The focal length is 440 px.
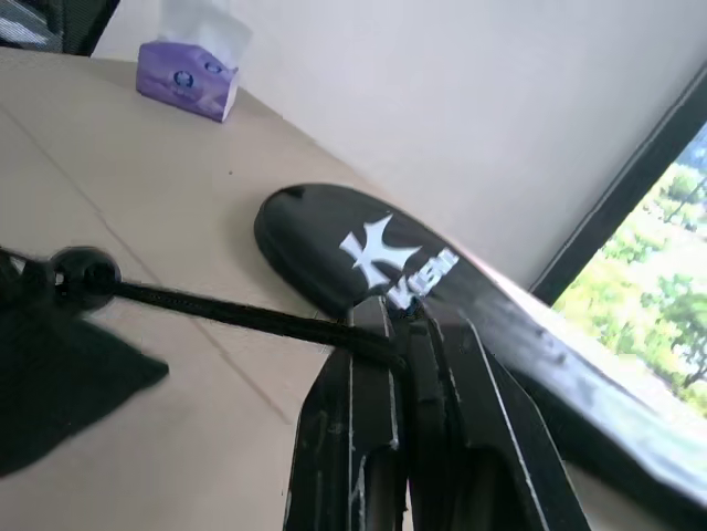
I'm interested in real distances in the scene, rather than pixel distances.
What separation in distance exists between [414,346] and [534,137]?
83.3 centimetres

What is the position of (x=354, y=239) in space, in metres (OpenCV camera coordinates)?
(0.007, -0.026, 0.442)

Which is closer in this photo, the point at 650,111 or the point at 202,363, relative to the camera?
the point at 202,363

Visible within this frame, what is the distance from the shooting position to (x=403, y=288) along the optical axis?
400mm

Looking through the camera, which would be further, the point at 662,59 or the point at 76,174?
the point at 662,59

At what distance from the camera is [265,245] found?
0.391 metres

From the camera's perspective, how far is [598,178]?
837 millimetres

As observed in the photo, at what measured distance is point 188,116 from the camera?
578mm

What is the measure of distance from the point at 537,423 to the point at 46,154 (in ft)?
1.500

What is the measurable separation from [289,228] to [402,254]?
0.121 metres

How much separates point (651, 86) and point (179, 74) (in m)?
0.838

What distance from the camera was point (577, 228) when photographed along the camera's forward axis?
0.882m

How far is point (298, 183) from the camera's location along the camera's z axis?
22.22 inches

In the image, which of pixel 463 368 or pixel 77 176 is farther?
pixel 77 176

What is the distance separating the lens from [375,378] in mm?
66

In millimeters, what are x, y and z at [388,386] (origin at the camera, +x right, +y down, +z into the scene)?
(6, 18, 64)

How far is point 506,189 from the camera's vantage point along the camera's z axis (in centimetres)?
83.7
